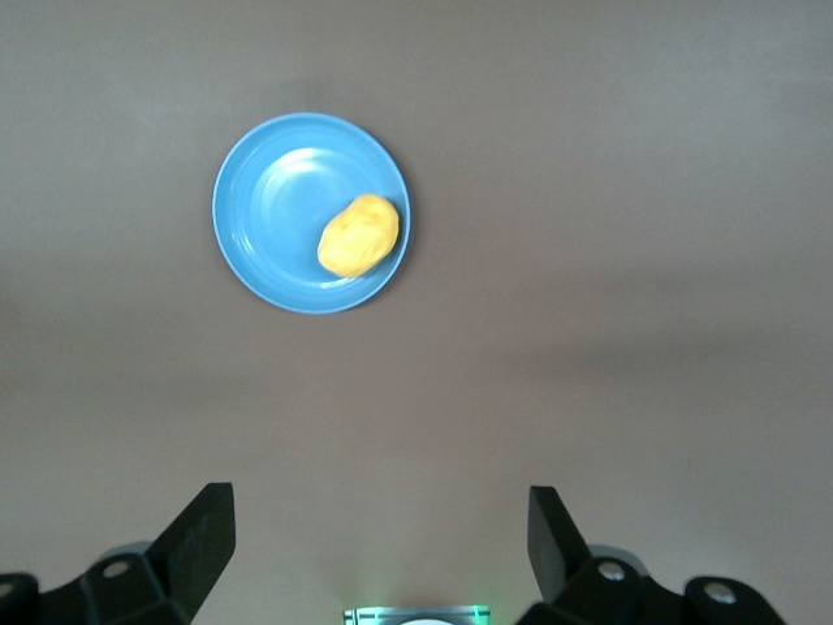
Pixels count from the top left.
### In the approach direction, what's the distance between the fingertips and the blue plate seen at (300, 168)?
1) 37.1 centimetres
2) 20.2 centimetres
1

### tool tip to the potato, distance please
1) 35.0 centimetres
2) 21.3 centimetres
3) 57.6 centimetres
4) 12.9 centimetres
1

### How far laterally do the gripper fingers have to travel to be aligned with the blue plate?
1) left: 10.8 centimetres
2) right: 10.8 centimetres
1

